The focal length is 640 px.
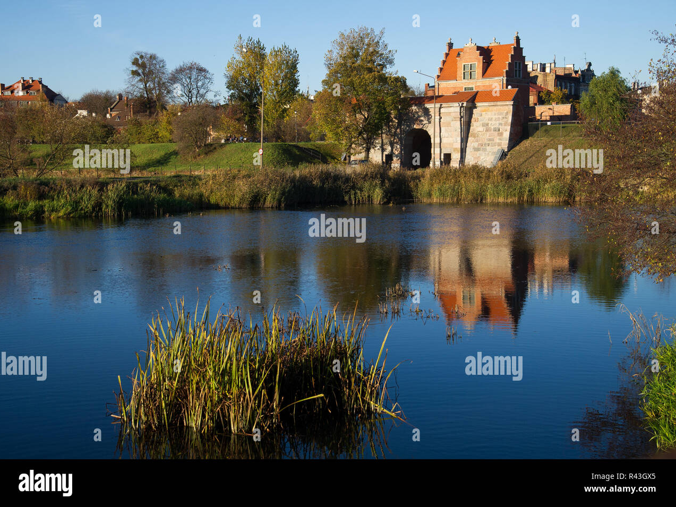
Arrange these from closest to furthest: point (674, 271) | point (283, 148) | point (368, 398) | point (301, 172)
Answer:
point (368, 398)
point (674, 271)
point (301, 172)
point (283, 148)

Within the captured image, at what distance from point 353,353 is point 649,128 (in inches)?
210

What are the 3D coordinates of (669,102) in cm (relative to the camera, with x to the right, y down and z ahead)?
(465, -212, 891)

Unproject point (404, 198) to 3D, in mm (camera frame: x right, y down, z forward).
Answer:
(4416, -3674, 42255)

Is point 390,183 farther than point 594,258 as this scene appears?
Yes

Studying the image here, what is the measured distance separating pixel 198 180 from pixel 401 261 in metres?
21.2

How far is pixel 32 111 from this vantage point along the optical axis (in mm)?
54999

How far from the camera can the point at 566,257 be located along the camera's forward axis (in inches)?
777

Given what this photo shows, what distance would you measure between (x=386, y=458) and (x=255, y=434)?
1446mm

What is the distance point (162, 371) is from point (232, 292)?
22.9 feet

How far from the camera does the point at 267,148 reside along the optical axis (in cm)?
5474

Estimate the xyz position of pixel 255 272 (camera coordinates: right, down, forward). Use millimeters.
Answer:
(-2204, 494, 16904)

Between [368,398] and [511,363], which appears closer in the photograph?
[368,398]

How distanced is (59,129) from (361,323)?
29729 mm

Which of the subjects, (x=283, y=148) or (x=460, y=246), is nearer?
(x=460, y=246)

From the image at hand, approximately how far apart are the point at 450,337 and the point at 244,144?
159ft

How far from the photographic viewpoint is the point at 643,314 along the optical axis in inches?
486

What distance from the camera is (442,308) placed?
516 inches

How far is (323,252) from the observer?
66.9ft

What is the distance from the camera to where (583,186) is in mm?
10521

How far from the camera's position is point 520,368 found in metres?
9.42

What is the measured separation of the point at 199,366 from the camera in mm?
7084

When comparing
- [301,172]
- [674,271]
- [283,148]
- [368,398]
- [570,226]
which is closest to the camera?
[368,398]
